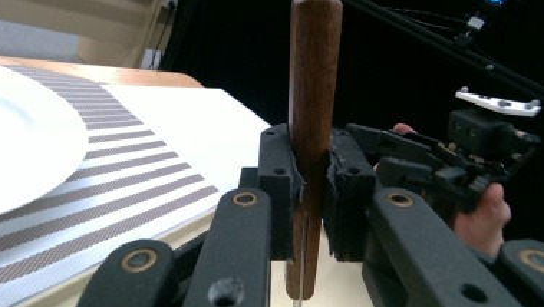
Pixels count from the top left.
<question>camera to the spot at pixel (198, 20) distance pls
No need to be exact.</question>
<answer>1480 mm</answer>
<question>For this image, is the spot at pixel (91, 142) less than 200 mm away from the camera?</question>
<answer>nope</answer>
<question>how far away is the spot at pixel (316, 218) from the camera in this shot
No need to be exact.</question>
<answer>97 mm</answer>
<question>closest to cam between the spot at pixel (363, 210) and the spot at pixel (491, 25)?</question>
<answer>the spot at pixel (363, 210)</answer>
